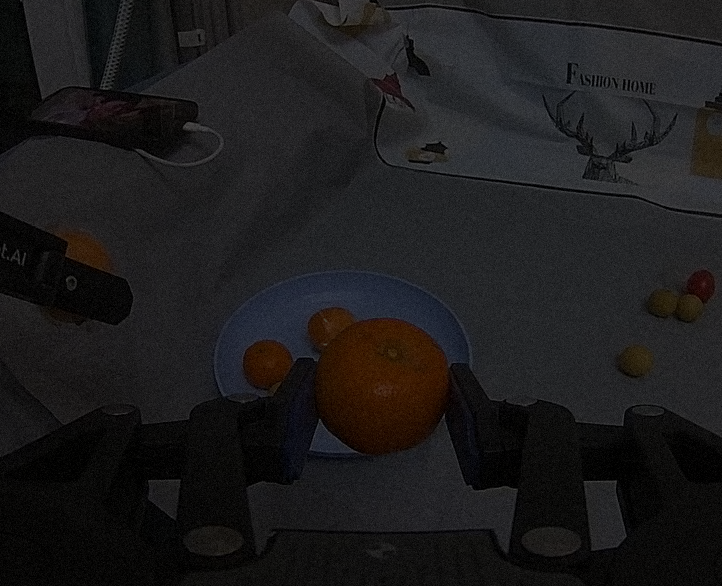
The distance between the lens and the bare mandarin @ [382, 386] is 0.124 m.
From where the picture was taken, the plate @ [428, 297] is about 0.490 m away.
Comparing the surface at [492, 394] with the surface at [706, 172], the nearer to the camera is the surface at [492, 394].
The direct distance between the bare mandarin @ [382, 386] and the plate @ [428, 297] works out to 0.370 m.
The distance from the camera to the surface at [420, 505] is 0.363 m.
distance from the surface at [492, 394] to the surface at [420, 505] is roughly 0.116 m
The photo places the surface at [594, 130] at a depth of 0.715 m.
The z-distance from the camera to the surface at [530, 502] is 0.068 m.
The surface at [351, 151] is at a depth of 0.650 m.
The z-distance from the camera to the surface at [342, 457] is 0.383 m.
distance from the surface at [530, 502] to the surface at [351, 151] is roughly 0.613 m
